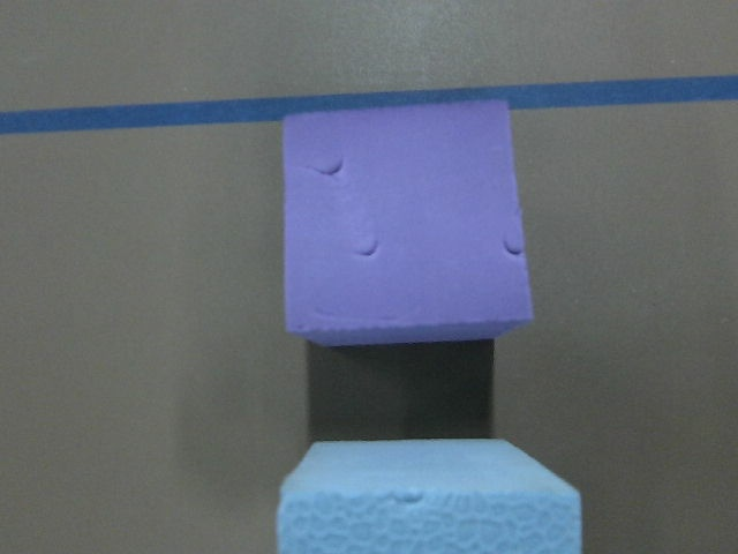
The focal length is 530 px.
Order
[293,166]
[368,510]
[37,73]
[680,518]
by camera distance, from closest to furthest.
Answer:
[368,510] → [293,166] → [680,518] → [37,73]

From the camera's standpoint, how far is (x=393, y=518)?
0.116m

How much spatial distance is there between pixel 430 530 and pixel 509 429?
8.4 centimetres

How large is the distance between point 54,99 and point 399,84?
0.491 ft

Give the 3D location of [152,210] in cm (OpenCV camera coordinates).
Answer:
(-8.8, -2.6, 21.7)

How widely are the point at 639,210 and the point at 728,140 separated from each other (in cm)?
4.5

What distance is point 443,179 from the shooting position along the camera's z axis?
147 mm

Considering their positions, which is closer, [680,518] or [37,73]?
[680,518]

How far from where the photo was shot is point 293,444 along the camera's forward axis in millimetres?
196

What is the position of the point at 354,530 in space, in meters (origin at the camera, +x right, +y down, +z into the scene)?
(-0.003, 0.056, 0.116)

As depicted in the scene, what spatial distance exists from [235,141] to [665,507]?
0.692 feet

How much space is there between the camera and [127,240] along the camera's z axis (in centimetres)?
21.6

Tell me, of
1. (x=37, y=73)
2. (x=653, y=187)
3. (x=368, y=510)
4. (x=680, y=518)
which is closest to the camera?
(x=368, y=510)

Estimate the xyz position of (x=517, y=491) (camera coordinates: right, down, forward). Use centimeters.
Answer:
(3.2, 4.7, 11.6)

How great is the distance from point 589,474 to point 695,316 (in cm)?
6.9

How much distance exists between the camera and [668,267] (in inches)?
7.76

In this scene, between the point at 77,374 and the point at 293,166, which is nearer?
the point at 293,166

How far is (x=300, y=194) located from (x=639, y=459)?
148mm

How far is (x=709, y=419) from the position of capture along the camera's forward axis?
0.186 metres

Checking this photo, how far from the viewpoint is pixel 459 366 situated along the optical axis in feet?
0.645

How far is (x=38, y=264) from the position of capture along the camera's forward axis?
0.711 feet

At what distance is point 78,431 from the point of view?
0.666 ft

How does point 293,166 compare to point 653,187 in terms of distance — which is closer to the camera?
point 293,166
